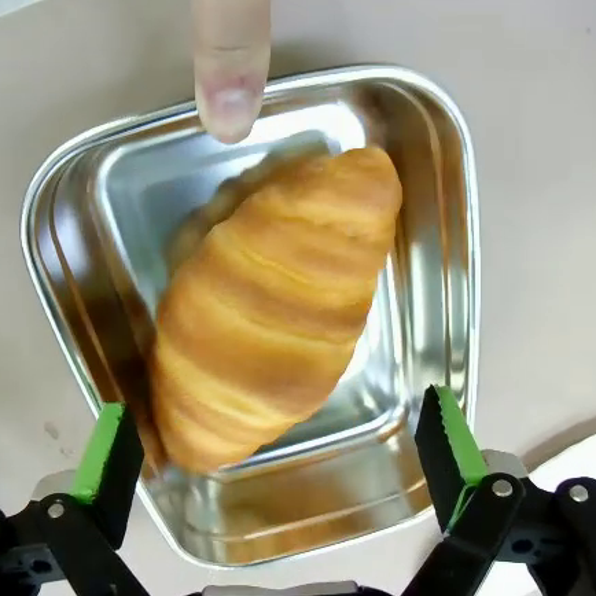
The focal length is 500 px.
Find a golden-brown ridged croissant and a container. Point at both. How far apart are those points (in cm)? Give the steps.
Golden-brown ridged croissant: pixel (262, 313), depth ≈ 15.2 cm
Container: pixel (110, 199), depth ≈ 17.1 cm
Difference in the image plane ≈ 6.5 cm
Depth difference = 17.1 - 15.2 = 1.9 cm
Total distance = √(difference in the image plane² + depth difference²) = √(6.5² + 1.9²) = 6.8 cm
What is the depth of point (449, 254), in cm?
15.3
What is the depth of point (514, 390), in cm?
24.2
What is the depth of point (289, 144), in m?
0.17
